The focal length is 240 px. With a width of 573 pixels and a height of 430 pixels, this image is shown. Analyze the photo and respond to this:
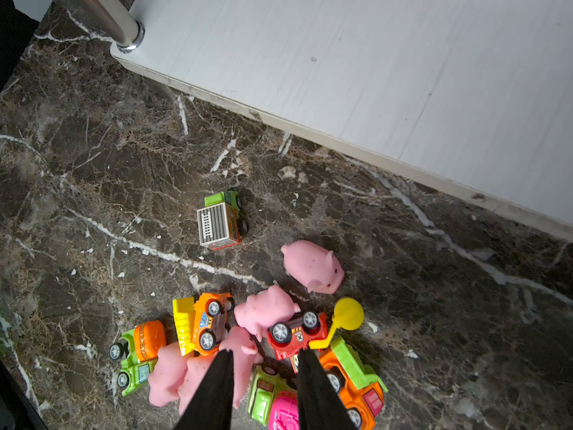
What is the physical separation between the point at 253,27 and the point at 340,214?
15.2 cm

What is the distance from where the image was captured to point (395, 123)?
0.149 meters

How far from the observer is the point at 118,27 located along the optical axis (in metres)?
0.192

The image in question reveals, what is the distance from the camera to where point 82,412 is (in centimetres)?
21.5

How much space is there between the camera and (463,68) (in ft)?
0.485

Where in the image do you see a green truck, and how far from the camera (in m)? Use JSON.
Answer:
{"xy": [220, 221], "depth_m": 0.188}

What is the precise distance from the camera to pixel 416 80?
0.498 feet

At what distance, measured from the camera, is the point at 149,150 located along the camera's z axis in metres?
0.262

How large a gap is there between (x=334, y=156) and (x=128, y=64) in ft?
0.675

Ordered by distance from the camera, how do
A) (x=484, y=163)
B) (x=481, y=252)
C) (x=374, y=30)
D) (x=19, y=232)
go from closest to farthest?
(x=484, y=163), (x=374, y=30), (x=481, y=252), (x=19, y=232)

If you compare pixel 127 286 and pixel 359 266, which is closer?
pixel 359 266

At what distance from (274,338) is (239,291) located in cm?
5.7

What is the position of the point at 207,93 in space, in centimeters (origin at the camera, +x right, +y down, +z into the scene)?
(-6.2, -8.8, 18.3)

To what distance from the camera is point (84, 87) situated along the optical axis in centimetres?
30.4

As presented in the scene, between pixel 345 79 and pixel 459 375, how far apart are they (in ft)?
0.651

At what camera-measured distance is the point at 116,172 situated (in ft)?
0.872

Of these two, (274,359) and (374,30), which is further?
(274,359)

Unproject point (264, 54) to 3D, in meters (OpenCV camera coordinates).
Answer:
(-0.017, -0.108, 0.177)
